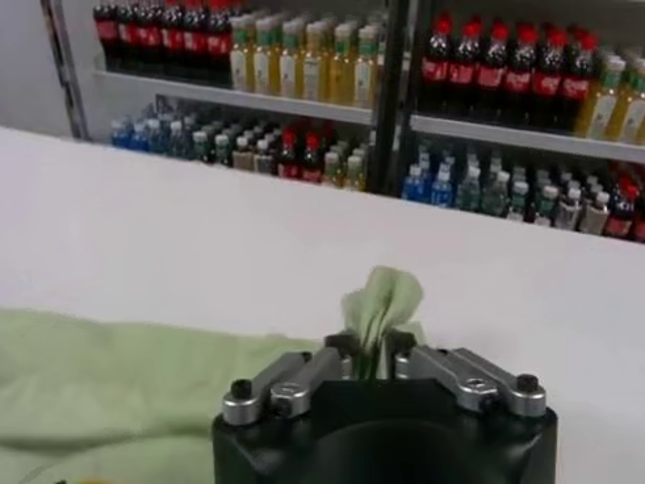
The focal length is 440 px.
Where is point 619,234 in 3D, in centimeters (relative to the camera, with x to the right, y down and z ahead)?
(81.2, -2.0, 112.2)

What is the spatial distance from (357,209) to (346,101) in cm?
79.9

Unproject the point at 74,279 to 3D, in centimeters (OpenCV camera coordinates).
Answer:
(-20.7, 3.2, 38.2)

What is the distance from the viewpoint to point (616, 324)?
0.349 metres

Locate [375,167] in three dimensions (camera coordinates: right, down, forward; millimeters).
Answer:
(144, -200, 1174)

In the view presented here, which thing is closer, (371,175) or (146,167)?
(146,167)

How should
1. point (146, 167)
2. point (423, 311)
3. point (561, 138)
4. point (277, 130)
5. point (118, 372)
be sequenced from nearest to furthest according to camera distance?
1. point (118, 372)
2. point (423, 311)
3. point (146, 167)
4. point (561, 138)
5. point (277, 130)

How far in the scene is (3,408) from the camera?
0.283 m

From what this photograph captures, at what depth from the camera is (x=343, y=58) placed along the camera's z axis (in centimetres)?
118.5

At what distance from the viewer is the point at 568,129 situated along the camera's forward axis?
109.0 cm

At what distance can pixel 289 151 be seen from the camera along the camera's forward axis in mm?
1330

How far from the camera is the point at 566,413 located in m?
0.275

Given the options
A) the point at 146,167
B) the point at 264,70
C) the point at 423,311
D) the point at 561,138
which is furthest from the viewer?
the point at 264,70

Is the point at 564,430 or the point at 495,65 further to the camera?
the point at 495,65

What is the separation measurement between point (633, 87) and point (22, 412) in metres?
1.276

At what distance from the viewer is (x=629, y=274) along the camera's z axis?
41.3 centimetres

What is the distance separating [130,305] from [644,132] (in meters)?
1.217

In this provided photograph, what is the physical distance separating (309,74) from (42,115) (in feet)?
5.800

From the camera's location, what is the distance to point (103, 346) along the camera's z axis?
322 millimetres

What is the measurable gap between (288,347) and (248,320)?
0.045 m

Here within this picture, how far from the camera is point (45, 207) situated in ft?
1.593

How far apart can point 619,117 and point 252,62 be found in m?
0.984

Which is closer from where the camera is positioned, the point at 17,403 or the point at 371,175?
the point at 17,403
